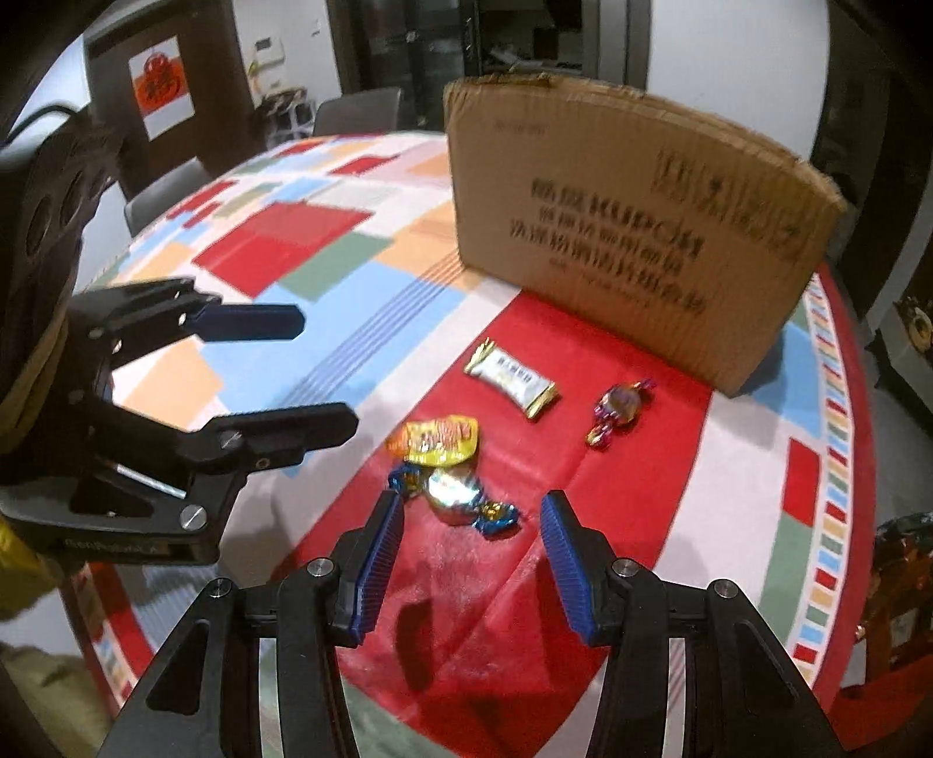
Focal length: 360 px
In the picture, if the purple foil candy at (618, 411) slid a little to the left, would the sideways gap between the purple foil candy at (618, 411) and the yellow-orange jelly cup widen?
no
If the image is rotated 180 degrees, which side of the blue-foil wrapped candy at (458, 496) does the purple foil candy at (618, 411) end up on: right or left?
left
